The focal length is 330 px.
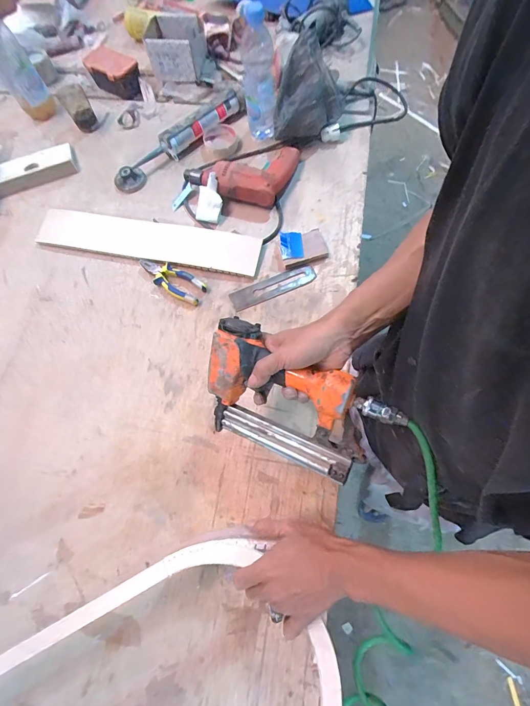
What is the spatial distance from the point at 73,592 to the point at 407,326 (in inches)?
24.55

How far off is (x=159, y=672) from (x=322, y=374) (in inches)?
19.18

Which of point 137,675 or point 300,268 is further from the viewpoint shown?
point 300,268

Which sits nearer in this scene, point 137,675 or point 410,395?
point 410,395

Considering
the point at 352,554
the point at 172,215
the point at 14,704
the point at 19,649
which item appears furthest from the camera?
the point at 172,215

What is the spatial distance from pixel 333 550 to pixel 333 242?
0.57 m

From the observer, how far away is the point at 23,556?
518mm

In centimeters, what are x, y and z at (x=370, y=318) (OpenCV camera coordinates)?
(12.6, -4.1, 38.9)

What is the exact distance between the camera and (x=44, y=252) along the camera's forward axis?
708 millimetres

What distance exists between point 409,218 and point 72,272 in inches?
63.70

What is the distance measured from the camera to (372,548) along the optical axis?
1.161 ft

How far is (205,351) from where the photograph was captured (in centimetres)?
62.3

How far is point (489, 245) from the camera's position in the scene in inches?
9.35

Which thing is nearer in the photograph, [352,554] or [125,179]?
[352,554]

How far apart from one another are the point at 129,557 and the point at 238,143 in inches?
34.67

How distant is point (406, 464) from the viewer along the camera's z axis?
1.361 ft

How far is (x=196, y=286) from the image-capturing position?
66.9 cm

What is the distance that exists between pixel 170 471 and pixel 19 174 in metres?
0.78

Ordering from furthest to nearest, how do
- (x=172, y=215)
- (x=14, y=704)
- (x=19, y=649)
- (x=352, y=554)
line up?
(x=172, y=215) > (x=14, y=704) > (x=19, y=649) > (x=352, y=554)

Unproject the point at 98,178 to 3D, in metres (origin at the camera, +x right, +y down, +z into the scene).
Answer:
(-0.394, -0.415, 0.773)

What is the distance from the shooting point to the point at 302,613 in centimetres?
37.3

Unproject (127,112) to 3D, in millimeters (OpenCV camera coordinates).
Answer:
(-344, -604, 815)

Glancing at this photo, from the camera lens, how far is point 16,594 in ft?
1.64
